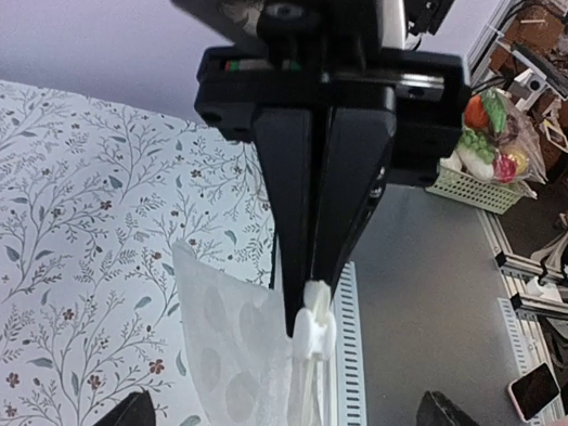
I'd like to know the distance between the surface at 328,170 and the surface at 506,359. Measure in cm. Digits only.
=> 63.1
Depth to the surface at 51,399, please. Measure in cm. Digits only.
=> 30.2
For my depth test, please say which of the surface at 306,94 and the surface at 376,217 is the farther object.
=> surface at 376,217
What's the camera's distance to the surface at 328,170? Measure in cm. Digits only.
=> 11.3
